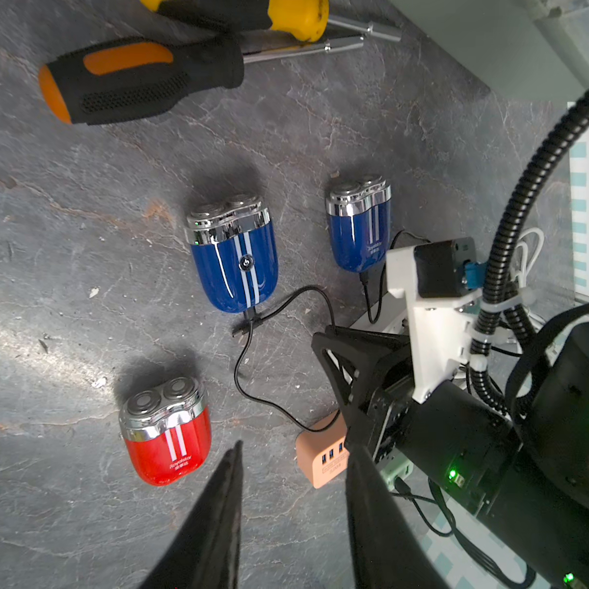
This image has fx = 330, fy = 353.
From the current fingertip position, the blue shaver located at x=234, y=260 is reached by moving 1.4 inches to the left, 0.4 inches up and 5.0 inches forward.
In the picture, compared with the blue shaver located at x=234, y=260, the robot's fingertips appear lower.
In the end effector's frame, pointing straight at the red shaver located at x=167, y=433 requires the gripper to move down.
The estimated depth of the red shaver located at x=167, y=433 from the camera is 8.5 inches.
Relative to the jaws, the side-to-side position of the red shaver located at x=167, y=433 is 3.2 inches to the left.
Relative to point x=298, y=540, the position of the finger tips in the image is higher.
